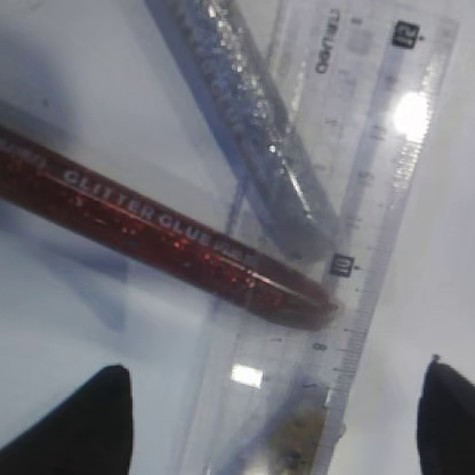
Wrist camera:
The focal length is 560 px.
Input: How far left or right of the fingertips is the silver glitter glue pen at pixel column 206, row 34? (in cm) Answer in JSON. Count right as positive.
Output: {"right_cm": -1.5}
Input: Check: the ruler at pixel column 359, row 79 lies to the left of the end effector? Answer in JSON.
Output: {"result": false}
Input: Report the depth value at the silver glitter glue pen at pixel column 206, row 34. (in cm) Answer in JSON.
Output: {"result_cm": 11.7}
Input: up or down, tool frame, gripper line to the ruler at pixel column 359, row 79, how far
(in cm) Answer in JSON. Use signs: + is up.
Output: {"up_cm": 6.4}
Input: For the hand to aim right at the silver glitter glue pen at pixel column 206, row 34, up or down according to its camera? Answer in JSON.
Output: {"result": "up"}
